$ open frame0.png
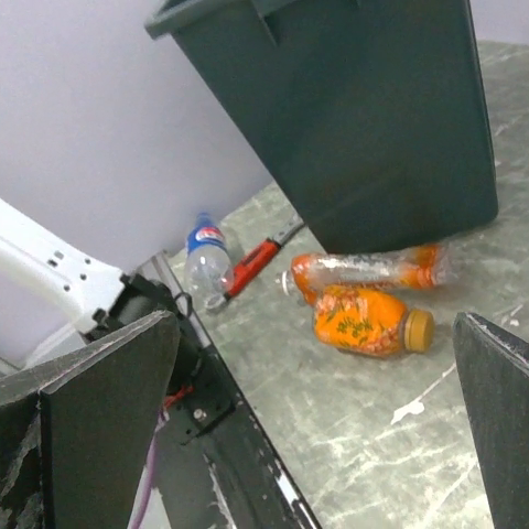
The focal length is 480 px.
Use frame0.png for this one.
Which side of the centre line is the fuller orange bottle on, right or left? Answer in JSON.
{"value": "right"}
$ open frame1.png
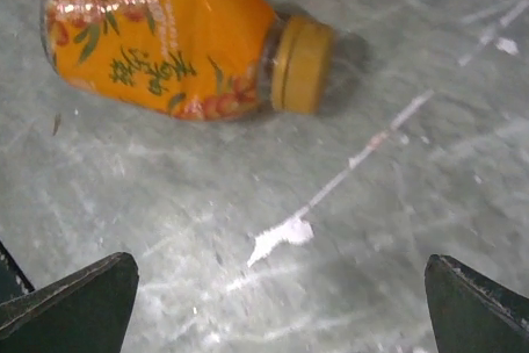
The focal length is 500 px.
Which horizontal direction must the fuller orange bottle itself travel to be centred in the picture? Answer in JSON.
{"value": "right"}
